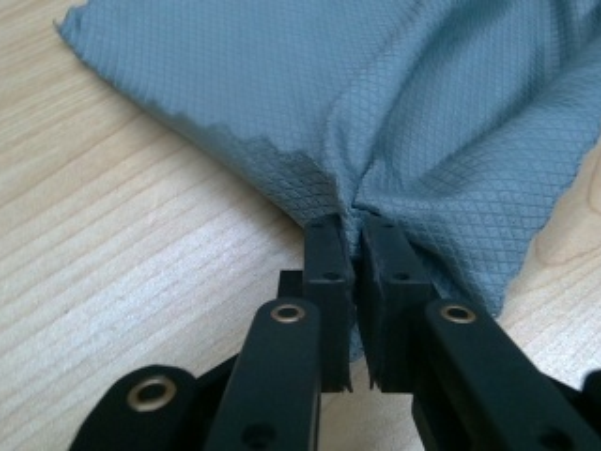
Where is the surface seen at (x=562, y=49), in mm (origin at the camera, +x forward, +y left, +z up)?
(162, -106, 71)

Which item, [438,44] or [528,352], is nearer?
[528,352]

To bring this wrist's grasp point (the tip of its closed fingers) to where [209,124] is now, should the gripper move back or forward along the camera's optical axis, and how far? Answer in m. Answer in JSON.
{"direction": "forward", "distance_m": 0.019}

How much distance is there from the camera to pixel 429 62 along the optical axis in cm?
15.3

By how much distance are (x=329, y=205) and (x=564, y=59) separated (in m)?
0.128

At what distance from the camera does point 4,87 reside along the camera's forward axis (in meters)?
0.151

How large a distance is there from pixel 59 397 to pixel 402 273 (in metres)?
0.096

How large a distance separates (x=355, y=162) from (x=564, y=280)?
0.077 m

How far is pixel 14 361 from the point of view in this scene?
0.111 m

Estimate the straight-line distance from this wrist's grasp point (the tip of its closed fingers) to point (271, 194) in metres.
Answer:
0.026

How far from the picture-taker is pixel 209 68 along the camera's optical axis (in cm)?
15.1

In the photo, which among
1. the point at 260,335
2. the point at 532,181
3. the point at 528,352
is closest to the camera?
the point at 260,335

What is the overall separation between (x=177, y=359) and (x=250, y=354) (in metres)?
0.060

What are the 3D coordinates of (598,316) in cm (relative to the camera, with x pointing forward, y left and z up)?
(12.0, -9.0, -2.7)

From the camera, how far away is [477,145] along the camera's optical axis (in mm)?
109

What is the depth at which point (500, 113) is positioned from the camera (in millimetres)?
144

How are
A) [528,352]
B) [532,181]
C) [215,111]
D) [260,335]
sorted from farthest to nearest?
[215,111] > [528,352] > [532,181] > [260,335]

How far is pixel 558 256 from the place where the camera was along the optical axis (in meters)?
0.128

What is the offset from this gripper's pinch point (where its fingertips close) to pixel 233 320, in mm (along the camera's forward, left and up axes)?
(4, 31, -20)

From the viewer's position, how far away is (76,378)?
4.33 inches

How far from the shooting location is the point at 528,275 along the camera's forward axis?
12.5 centimetres

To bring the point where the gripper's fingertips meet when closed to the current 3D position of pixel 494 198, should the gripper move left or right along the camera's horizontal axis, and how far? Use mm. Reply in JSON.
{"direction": "right", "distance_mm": 32}

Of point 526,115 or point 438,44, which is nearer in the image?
point 526,115

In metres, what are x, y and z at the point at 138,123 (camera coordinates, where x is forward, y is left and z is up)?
(0.144, 0.057, 0.036)

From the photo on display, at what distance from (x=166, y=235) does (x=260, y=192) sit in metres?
0.032

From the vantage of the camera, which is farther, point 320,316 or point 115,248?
point 115,248

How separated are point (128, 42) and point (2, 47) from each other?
0.164ft
